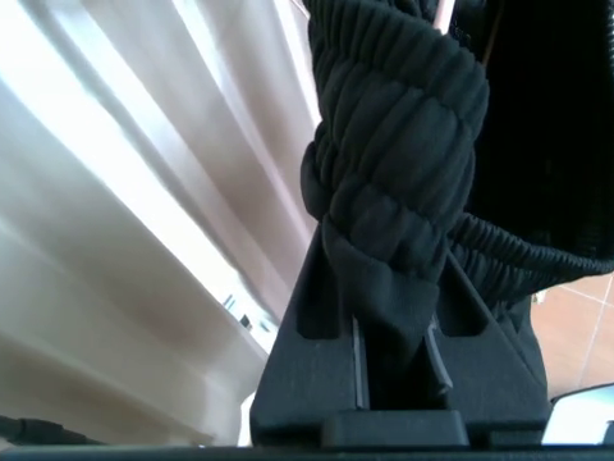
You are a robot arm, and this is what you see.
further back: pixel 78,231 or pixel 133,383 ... Pixel 133,383
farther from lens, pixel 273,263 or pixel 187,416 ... Pixel 273,263
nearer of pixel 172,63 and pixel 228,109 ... Pixel 172,63
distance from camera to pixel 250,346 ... 113.7 centimetres
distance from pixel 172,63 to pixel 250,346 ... 73.5 centimetres
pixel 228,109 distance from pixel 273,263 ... 49.9 centimetres
